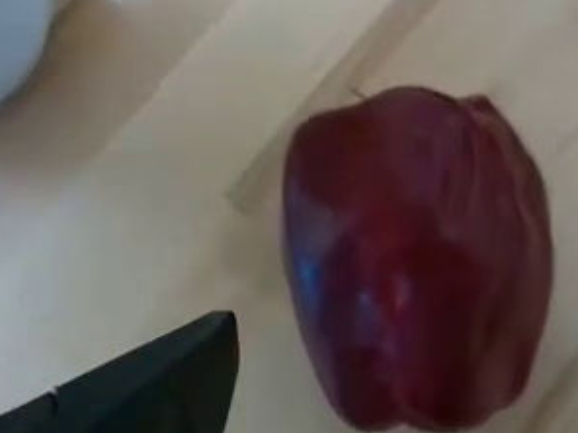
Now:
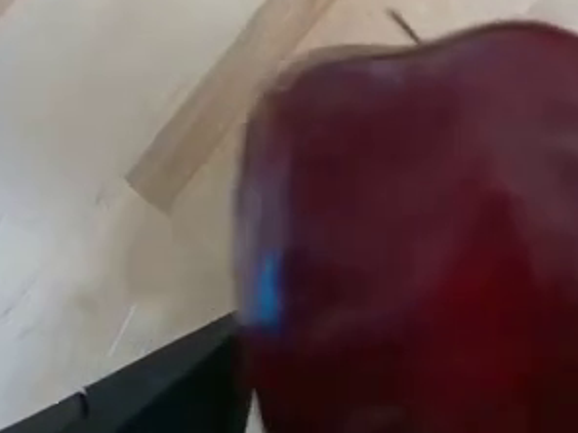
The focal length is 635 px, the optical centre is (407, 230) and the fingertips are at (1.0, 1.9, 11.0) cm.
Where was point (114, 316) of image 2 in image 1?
[213, 286]
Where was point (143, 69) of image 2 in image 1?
[239, 127]
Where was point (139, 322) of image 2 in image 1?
[229, 290]
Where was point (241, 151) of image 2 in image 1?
[284, 170]
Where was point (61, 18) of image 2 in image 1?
[189, 95]
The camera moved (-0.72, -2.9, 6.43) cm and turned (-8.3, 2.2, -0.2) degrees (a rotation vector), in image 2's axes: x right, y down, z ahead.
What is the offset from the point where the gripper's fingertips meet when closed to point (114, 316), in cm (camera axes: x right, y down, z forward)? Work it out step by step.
Match in image 1: (213, 286)
Lens distortion: small
Corrected for the turn = (213, 286) rotated by (8.3, -2.2, 0.2) degrees = (186, 193)
Shift in y = 193 − 316 = -123 px
Pixels from centre = 193 − 230 = -37 px
Depth = (focal length × move down − pixels from centre × move ahead) ÷ shift = (635 × (-2.9) − (-37) × 6.43) ÷ (-123) = (-1841.5 − (-237.91)) ÷ (-123) = -1603.59 ÷ (-123) = 13.0 cm
Right of the camera = (x − centre x) × depth ÷ focal length = (114 − 407) × 13.0 ÷ 635 = -6.0 cm
Down from the camera = (y − centre y) × depth ÷ focal length = (316 − 230) × 13.0 ÷ 635 = 1.8 cm
Offset = (right, down, depth) − fingertips = (-6.0, 1.8, 13.0) − (1.0, 1.9, 11.0) = (-7.0, -0.1, 2.0) cm
Between the fingers? no
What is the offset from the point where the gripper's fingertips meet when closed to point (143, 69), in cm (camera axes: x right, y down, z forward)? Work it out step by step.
Match in image 1: (239, 127)
Lens distortion: small
Corrected for the turn = (239, 127) rotated by (8.3, -2.2, 0.2) degrees = (207, 27)
Shift in x = 207 − 143 = 64 px
Pixels from centre = 207 − 407 = -200 px
Depth = (focal length × move right − pixels from centre × move ahead) ÷ shift = (635 × (-0.72) − (-200) × 6.43) ÷ 64 = (-457.2 − (-1286)) ÷ 64 = 828.8 ÷ 64 = 12.9 cm
Right of the camera = (x − centre x) × depth ÷ focal length = (143 − 407) × 12.9 ÷ 635 = -5.4 cm
Down from the camera = (y − centre y) × depth ÷ focal length = (69 − 230) × 12.9 ÷ 635 = -3.3 cm
Offset = (right, down, depth) − fingertips = (-5.4, -3.3, 12.9) − (1.0, 1.9, 11.0) = (-6.4, -5.2, 1.9) cm
Between the fingers? no
